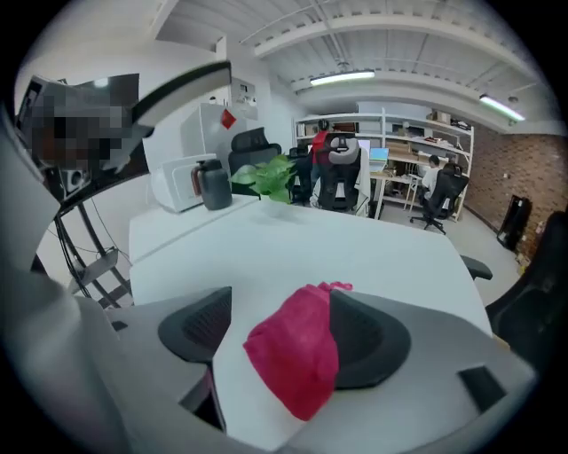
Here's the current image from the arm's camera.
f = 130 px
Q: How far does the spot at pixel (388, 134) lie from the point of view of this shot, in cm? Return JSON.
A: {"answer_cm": 194.3}
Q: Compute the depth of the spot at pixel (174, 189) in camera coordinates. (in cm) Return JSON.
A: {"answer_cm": 50.6}
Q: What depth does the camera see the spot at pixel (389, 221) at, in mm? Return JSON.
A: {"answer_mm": 1796}
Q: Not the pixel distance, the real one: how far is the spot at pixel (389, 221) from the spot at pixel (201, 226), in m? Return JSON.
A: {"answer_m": 2.416}
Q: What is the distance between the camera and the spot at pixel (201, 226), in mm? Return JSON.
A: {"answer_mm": 443}
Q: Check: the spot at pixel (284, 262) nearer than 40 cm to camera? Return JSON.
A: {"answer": true}
